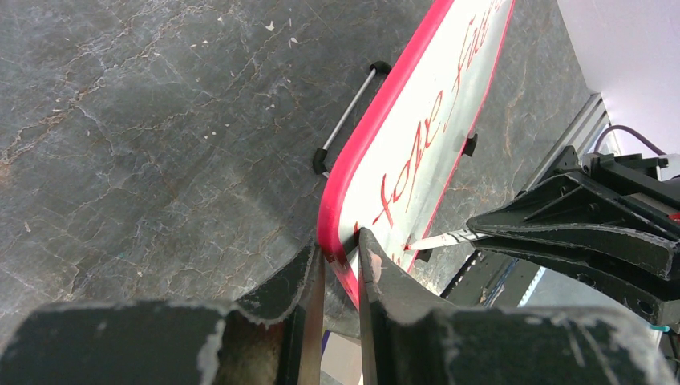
toward the board located at (426, 75), the camera-relative depth direction for the white marker located at (463, 236): closer
Vertical direction in the photo, the white marker located at (463, 236) to the board located at (426, 75): up.
Horizontal direction the board located at (426, 75) must be moved in the image to align with the gripper: left.
Horizontal centring requires the white marker located at (463, 236) to move toward the left.
